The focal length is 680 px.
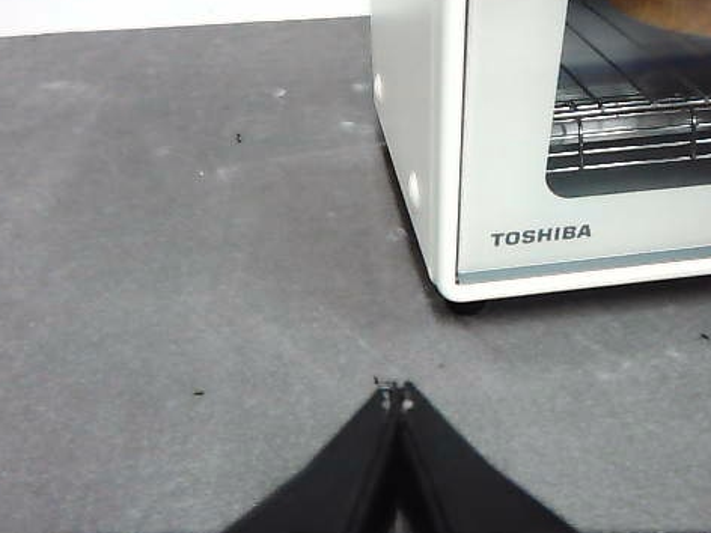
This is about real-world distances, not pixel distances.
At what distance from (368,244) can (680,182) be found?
0.156 m

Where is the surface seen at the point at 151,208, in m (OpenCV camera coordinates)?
(-0.116, -0.033, 0.398)

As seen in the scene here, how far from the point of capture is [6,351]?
30.7 cm

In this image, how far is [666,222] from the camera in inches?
10.57

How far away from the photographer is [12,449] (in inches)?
10.35

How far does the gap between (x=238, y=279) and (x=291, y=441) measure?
0.107 m

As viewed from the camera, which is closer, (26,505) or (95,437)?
(26,505)

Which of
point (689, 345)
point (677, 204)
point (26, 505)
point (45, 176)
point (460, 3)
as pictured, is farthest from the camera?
point (45, 176)

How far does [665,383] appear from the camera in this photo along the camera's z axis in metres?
0.269

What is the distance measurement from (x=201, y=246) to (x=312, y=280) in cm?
6.9

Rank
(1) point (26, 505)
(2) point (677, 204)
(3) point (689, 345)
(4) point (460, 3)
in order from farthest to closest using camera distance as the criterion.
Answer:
(3) point (689, 345) → (2) point (677, 204) → (1) point (26, 505) → (4) point (460, 3)

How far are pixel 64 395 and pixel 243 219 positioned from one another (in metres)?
0.138

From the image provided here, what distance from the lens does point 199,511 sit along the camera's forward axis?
23.7 centimetres

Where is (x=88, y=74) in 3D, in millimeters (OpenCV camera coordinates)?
(-218, -157, 578)

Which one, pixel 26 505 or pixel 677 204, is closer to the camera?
pixel 26 505

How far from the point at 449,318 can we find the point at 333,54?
35.7 cm

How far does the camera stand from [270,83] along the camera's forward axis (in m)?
0.544

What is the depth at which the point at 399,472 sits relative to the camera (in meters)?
0.111

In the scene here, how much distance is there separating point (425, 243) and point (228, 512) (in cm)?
13.1

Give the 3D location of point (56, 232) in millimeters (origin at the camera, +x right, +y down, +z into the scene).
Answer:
(-161, -18, 382)

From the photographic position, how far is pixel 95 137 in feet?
1.564

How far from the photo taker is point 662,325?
29.5cm

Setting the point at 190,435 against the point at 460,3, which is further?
the point at 190,435
